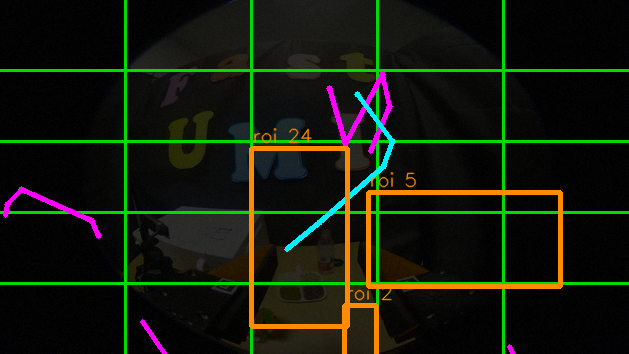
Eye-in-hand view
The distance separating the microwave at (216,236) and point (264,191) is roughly 33.7 centimetres.
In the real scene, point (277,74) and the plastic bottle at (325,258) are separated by 88.6 centimetres, point to point.
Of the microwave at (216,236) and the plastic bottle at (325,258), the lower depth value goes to the microwave.
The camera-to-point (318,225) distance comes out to 68.2 centimetres.
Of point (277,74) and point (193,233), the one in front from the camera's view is point (193,233).
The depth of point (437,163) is 54.8 centimetres.
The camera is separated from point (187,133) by 54.5 centimetres.
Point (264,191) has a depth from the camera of 64.2 centimetres.
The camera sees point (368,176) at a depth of 67.2 centimetres.
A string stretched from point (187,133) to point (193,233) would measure 56.2 centimetres.
